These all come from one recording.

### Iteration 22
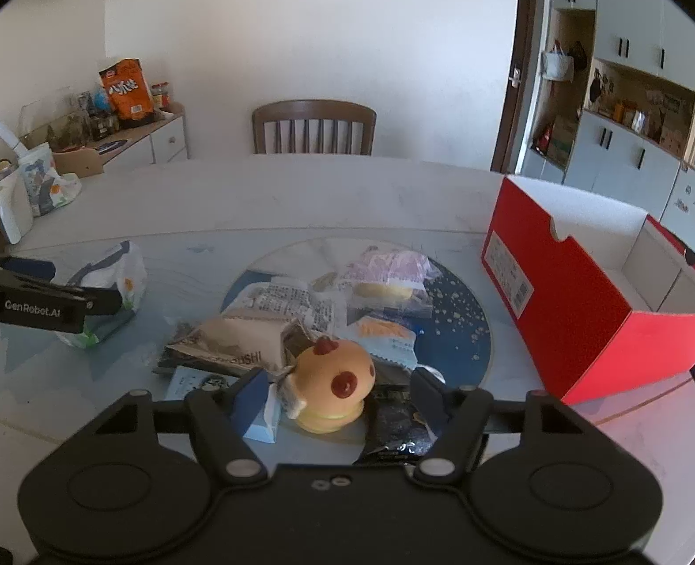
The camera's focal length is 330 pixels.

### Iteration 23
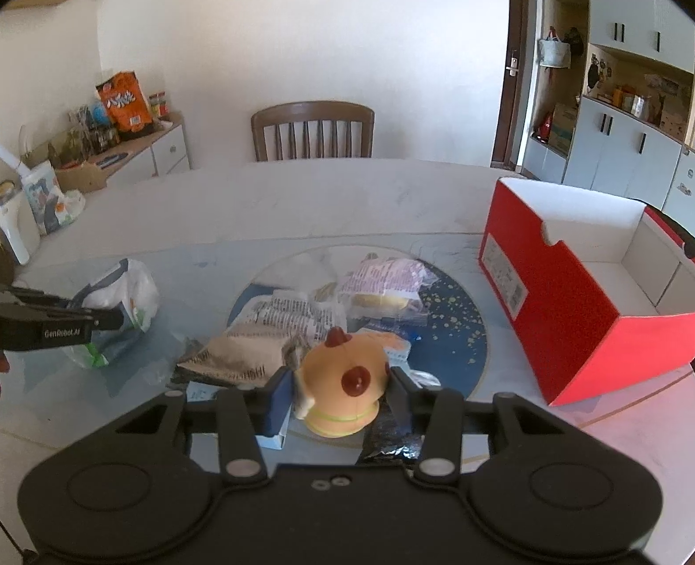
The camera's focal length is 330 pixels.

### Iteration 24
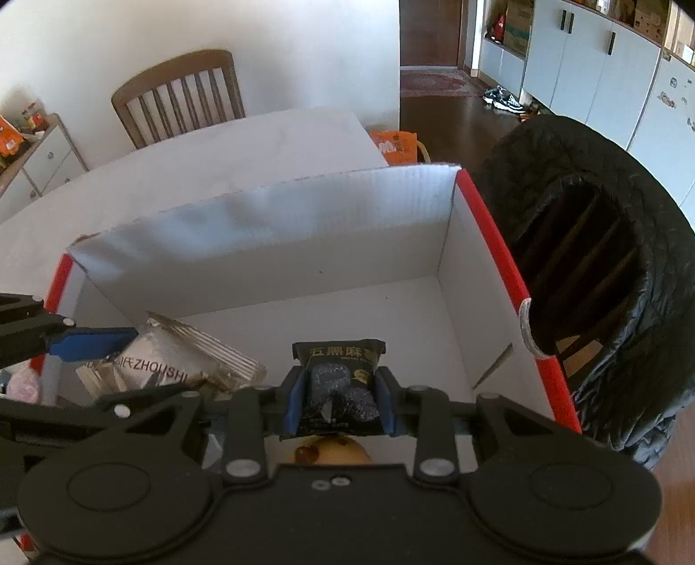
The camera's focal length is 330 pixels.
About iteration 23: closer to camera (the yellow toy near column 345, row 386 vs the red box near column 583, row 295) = yellow toy
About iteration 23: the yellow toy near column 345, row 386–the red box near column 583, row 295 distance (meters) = 0.18
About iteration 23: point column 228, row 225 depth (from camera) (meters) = 0.44
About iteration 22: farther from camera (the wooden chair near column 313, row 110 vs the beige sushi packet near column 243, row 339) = wooden chair
